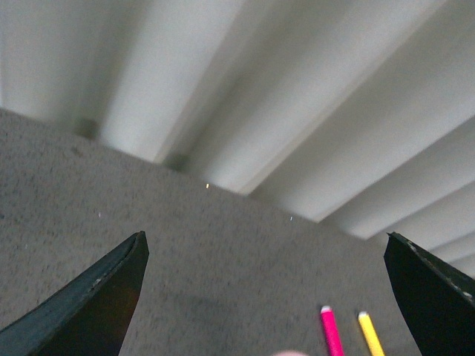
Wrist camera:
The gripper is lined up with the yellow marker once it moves eighteen centimetres right and thirty-three centimetres down.
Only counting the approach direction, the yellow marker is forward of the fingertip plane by twenty centimetres.
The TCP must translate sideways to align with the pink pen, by twelve centimetres right.
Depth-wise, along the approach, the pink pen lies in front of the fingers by seventeen centimetres.
